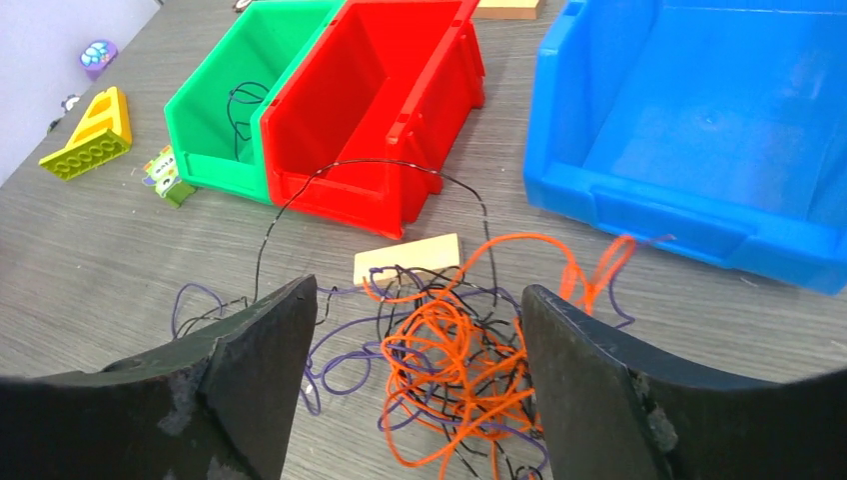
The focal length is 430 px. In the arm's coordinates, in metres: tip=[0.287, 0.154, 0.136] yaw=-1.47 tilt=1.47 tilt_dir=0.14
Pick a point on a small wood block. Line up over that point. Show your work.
Small wood block: at (430, 254)
Spot straight below the gripper: (486, 379)
Error right in the picture ≈ -0.030 m
Error up in the picture ≈ 0.082 m
Picture right, in the arm's axes = (cos(yaw), sin(yaw)) = (cos(-1.47), sin(-1.47)) = (0.101, -0.995)
Picture up, in the arm's axes = (-sin(yaw), cos(yaw)) = (0.995, 0.101)
Move = error right · picture right + error up · picture up = -0.030 · (0.101, -0.995) + 0.082 · (0.995, 0.101) = (0.079, 0.038) m
Target = tip + move = (0.287, 0.154) + (0.079, 0.038) = (0.366, 0.192) m
Distance to move = √(0.079² + 0.038²) = 0.088 m
Lined up to begin with (within 0.02 m)? 0.088 ≥ 0.02, so no
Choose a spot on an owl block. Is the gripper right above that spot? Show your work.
Owl block: at (163, 179)
Spot straight below the gripper: (486, 379)
Error right in the picture ≈ -0.302 m
Error up in the picture ≈ 0.213 m
Picture right, in the arm's axes = (cos(yaw), sin(yaw)) = (cos(-1.47), sin(-1.47)) = (0.101, -0.995)
Picture up, in the arm's axes = (-sin(yaw), cos(yaw)) = (0.995, 0.101)
Move = error right · picture right + error up · picture up = -0.302 · (0.101, -0.995) + 0.213 · (0.995, 0.101) = (0.181, 0.322) m
Target = tip + move = (0.287, 0.154) + (0.181, 0.322) = (0.468, 0.476) m
Distance to move = √(0.181² + 0.322²) = 0.369 m
Lined up (within 0.02 m)? 0.369 ≥ 0.02, so no
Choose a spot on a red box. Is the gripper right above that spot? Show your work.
Red box: at (381, 94)
Spot straight below the gripper: (486, 379)
Error right in the picture ≈ -0.080 m
Error up in the picture ≈ 0.267 m
Picture right, in the arm's axes = (cos(yaw), sin(yaw)) = (cos(-1.47), sin(-1.47)) = (0.101, -0.995)
Picture up, in the arm's axes = (-sin(yaw), cos(yaw)) = (0.995, 0.101)
Move = error right · picture right + error up · picture up = -0.080 · (0.101, -0.995) + 0.267 · (0.995, 0.101) = (0.258, 0.107) m
Target = tip + move = (0.287, 0.154) + (0.258, 0.107) = (0.545, 0.261) m
Distance to move = √(0.258² + 0.107²) = 0.279 m
Lined up (within 0.02 m)? 0.279 ≥ 0.02, so no
